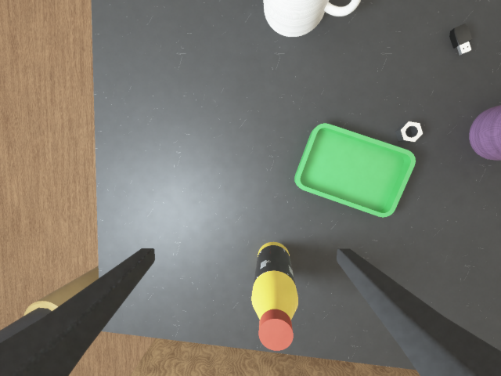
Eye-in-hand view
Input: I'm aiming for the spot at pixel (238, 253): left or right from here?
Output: Left.
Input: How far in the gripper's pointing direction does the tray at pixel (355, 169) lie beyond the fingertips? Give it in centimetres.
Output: Approximately 20.3 cm.
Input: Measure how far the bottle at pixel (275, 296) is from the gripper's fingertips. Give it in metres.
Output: Approximately 0.116 m.
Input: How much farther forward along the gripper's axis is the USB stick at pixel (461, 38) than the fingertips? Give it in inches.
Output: Approximately 7.8 in.
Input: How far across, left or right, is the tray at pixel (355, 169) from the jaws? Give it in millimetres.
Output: Right: 161 mm.
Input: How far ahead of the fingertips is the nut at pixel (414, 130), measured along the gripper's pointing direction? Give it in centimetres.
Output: Approximately 19.5 cm.
